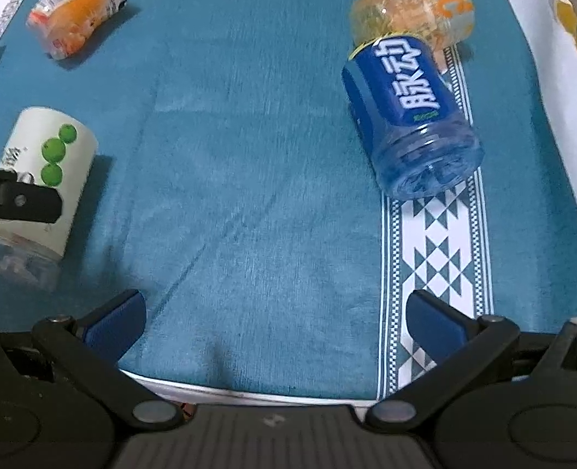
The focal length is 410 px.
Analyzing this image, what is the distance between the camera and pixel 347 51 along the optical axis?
28.5 cm

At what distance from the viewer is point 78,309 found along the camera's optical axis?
233mm

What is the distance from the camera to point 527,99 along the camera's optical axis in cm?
26.6

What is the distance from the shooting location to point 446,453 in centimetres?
4.9

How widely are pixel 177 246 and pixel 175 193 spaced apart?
3.7cm

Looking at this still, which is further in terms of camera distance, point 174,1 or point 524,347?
point 174,1

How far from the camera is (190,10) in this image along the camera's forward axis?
0.309 meters

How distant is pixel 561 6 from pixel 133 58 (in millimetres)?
593

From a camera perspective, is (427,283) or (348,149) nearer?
(427,283)

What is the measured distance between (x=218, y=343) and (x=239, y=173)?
108 mm

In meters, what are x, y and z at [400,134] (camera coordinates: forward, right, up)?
(0.208, 0.061, 0.053)

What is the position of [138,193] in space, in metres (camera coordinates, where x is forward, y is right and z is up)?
(0.257, -0.100, 0.026)

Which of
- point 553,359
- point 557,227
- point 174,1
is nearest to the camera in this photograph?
point 553,359

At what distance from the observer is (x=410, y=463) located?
0.155 feet

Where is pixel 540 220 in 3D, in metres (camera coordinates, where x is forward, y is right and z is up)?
(0.235, 0.170, 0.006)

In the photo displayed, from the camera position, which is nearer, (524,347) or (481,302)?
(524,347)

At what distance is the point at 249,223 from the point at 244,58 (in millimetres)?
134

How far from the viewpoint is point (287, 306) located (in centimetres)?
23.1

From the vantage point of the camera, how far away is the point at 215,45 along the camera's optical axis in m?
0.294

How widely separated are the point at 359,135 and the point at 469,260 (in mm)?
110

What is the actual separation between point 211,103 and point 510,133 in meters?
0.220

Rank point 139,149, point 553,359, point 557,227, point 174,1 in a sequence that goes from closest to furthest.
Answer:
1. point 553,359
2. point 557,227
3. point 139,149
4. point 174,1

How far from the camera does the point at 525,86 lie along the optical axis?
10.63 inches
